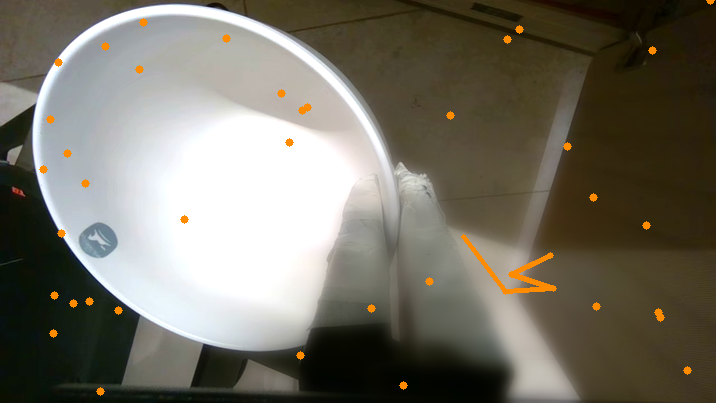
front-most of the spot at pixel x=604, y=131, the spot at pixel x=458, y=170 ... the spot at pixel x=604, y=131
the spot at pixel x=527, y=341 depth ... 0.762 m
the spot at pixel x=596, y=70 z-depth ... 0.562 m
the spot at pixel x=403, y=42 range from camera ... 0.663 m
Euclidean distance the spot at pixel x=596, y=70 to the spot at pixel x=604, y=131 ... 0.126 m
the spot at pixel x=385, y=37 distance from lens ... 0.666 m
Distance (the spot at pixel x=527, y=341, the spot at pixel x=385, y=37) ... 0.685 m
